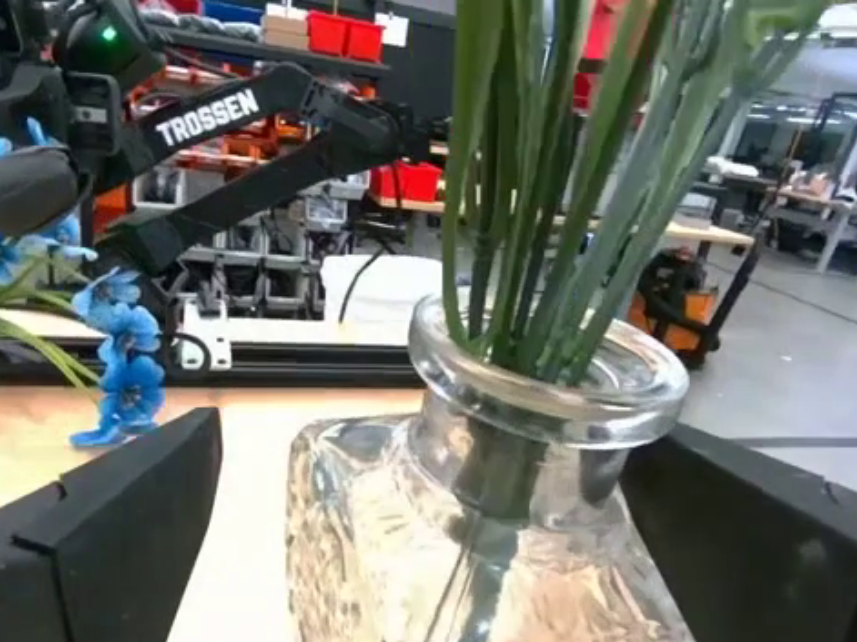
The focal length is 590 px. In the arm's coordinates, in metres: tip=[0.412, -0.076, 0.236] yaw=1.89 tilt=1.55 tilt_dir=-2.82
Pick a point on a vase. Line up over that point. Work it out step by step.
Vase: at (503, 491)
Where the gripper would land: (414, 429)
Offset right in the picture: about 0.014 m
Offset up in the picture: about -0.016 m
Picture right, in the arm's axes = (cos(yaw), sin(yaw)) = (cos(1.89), sin(1.89)) = (-0.314, 0.949)
Picture up, in the arm's axes = (-sin(yaw), cos(yaw)) = (-0.949, -0.314)
Move = offset right * picture right + offset up * picture up = 0.014 * (-0.314, 0.949) + (-0.016) * (-0.949, -0.314) = (0.011, 0.018) m
Goal = tip + move = (0.412, -0.076) + (0.011, 0.018) = (0.423, -0.058) m
Distance to move = sqrt(0.011^2 + 0.018^2) = 0.021 m
Lined up to begin with (within 0.02 m)? 0.021 >= 0.02, so no
